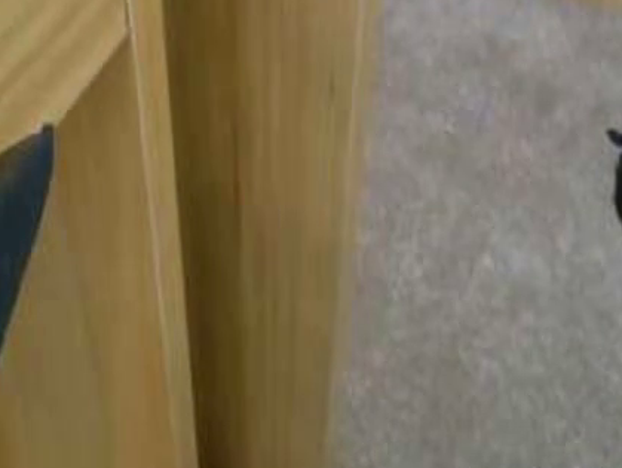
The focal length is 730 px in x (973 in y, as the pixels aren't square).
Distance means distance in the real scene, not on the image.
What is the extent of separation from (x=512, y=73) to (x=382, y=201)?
0.866ft

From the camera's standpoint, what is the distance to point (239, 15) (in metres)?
0.306

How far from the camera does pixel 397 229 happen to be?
776 millimetres

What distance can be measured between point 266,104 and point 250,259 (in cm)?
8.3

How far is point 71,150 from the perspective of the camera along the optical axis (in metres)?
0.240

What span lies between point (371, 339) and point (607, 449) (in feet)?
0.721

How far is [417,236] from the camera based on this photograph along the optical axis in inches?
30.40

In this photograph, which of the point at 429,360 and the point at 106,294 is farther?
the point at 429,360

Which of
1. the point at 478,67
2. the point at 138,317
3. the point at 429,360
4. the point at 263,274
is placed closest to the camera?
the point at 138,317

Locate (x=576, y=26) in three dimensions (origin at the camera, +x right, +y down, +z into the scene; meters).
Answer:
(0.369, -0.217, 1.008)

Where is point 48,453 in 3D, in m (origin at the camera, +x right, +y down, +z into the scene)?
(-0.135, 0.084, 0.370)

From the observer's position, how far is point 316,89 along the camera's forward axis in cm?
31.3

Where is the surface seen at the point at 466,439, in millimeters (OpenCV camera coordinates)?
(135, 133, 646)

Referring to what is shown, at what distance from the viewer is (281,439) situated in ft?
1.538

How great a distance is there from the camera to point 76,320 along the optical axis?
291 mm

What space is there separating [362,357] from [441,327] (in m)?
0.081

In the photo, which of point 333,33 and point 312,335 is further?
point 312,335

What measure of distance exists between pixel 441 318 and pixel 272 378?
315 mm

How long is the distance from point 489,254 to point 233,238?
1.455 ft

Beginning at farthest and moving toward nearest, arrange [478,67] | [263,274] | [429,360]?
[478,67] > [429,360] > [263,274]

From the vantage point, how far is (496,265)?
762 mm

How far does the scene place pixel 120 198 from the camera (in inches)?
9.44

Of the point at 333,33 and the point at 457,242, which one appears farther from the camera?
the point at 457,242
